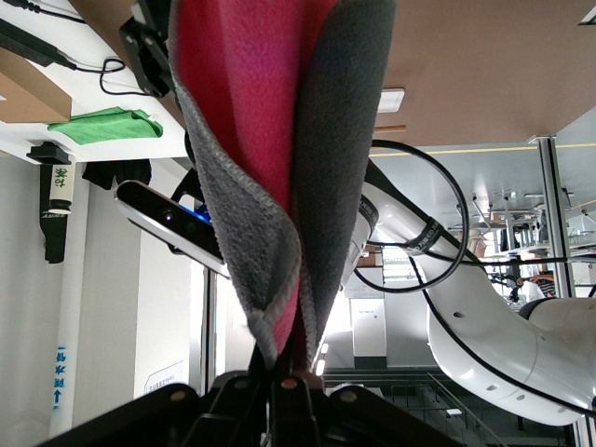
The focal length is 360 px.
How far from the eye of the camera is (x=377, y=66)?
0.14m

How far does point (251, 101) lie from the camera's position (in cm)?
13.0

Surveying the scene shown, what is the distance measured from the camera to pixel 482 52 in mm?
759

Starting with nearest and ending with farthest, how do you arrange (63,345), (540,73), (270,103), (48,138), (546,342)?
(270,103) < (546,342) < (540,73) < (48,138) < (63,345)

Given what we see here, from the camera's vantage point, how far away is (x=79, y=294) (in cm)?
229.4

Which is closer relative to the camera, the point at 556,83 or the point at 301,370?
the point at 301,370

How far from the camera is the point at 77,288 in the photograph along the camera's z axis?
2.29m

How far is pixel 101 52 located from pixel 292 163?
2.578 feet

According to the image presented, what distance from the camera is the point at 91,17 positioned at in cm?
63.5

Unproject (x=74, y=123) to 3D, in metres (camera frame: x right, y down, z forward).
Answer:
(-0.639, -0.288, 1.011)

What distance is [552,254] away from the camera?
44.70 inches

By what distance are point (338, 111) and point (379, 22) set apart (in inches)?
1.50

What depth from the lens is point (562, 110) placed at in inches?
39.71

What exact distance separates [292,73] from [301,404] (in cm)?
11.4

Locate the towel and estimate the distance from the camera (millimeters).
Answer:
(328, 140), 143 millimeters

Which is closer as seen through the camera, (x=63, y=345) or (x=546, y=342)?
(x=546, y=342)

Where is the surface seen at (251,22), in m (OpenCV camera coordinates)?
(-0.017, -0.071, 0.125)

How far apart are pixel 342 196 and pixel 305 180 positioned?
16 mm
